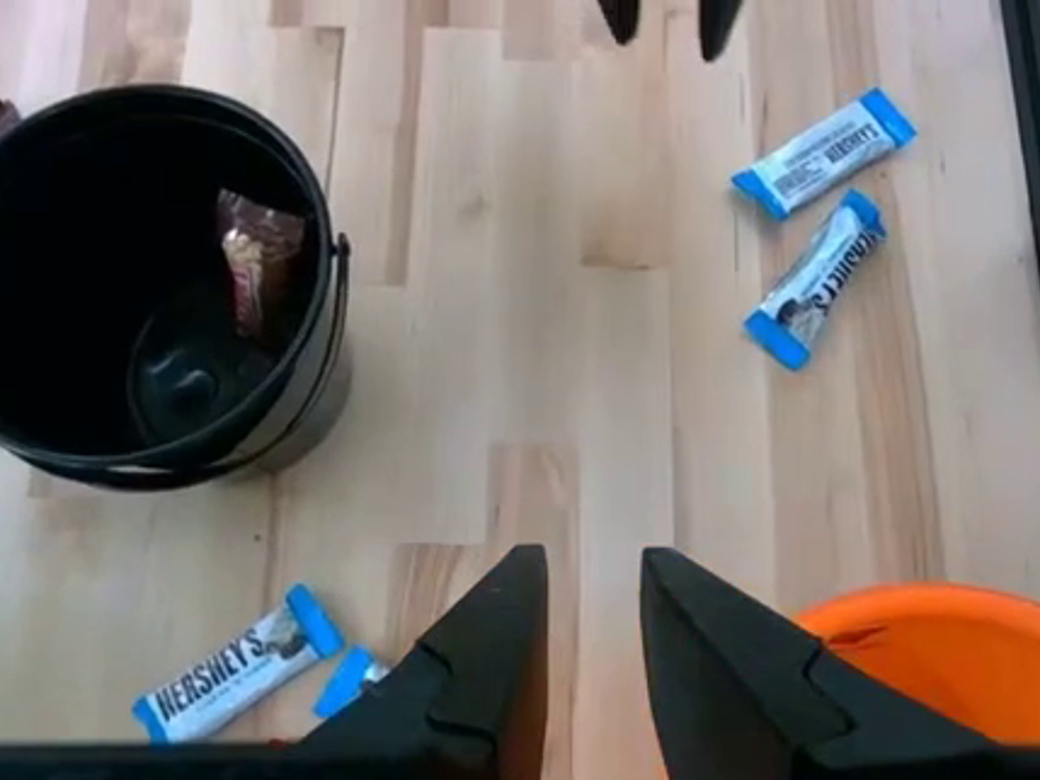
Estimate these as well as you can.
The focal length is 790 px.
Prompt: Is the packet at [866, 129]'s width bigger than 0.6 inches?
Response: yes

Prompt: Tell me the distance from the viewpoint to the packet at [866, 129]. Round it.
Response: Its depth is about 16 inches.

